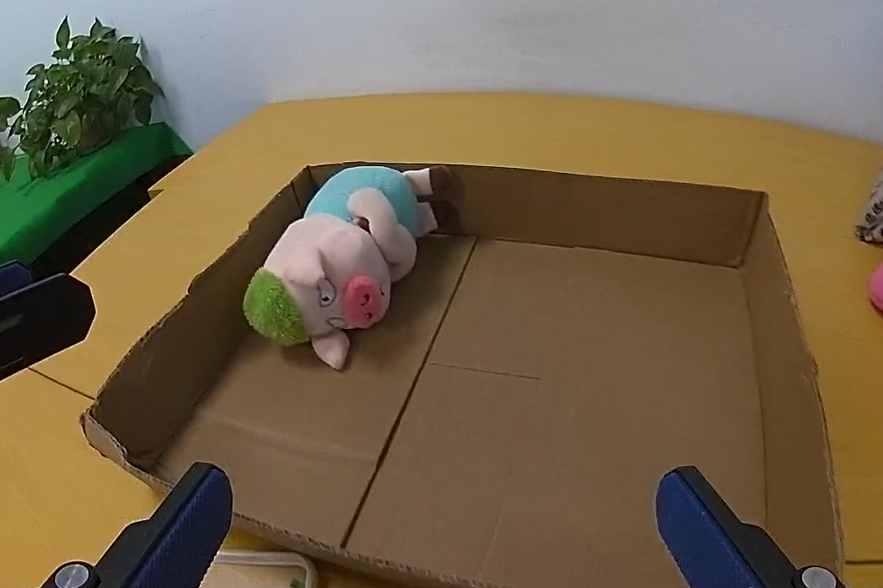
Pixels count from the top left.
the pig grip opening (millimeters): 95
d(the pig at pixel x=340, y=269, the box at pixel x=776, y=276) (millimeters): 324
